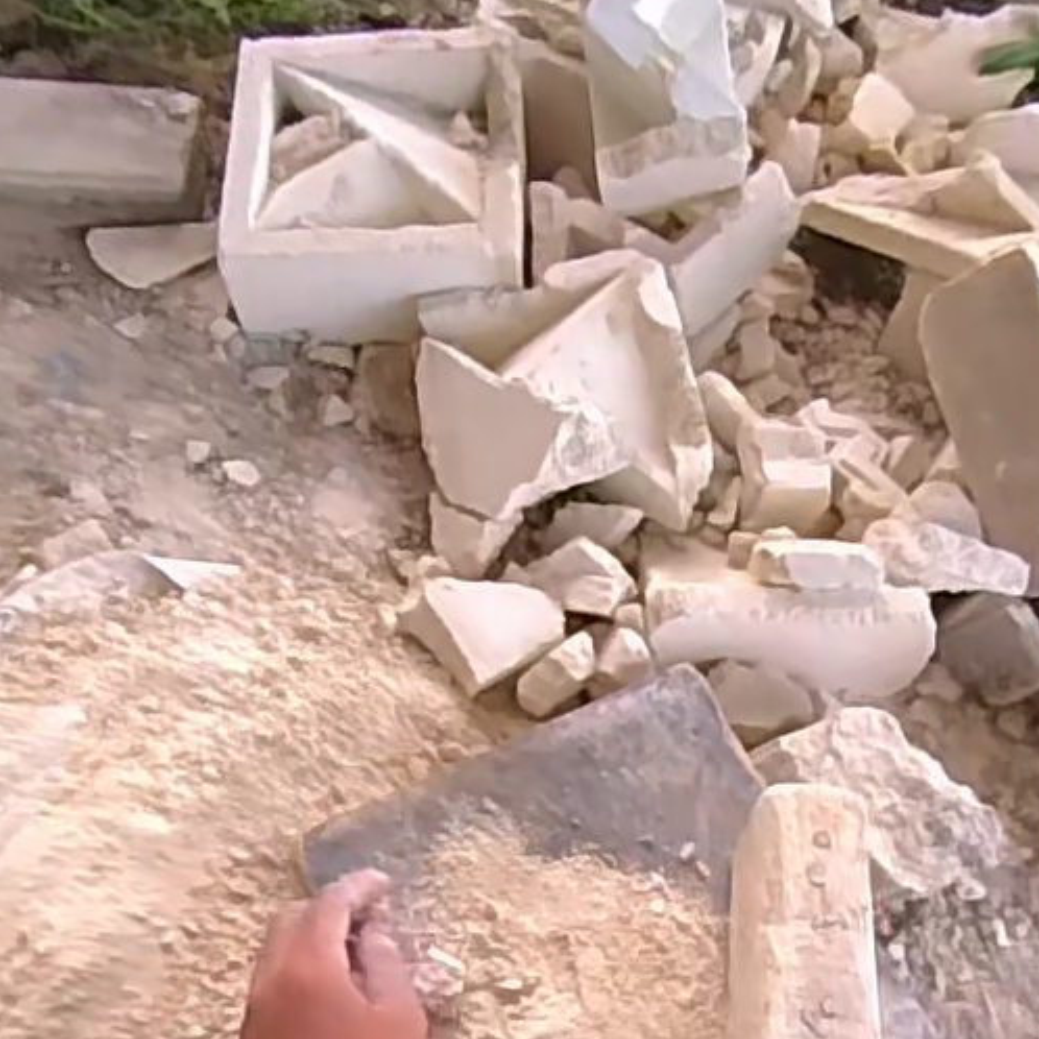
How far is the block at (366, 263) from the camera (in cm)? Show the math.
Endpoints: (370, 33), (370, 341)
Physical span ≈ 21.9 cm
Apparent span = 341 − 33 = 308 px
Focal length ≈ 1250 px
Depth = focal length × physical span / apparent span = 1250 × 21.9 / 308 = 88.9 cm
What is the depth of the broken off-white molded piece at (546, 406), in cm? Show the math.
Endpoints: (417, 389), (698, 389)
Physical span ≈ 18.2 cm
Apparent span = 698 − 417 = 281 px
Depth = focal length × physical span / apparent span = 1250 × 18.2 / 281 = 81.0 cm
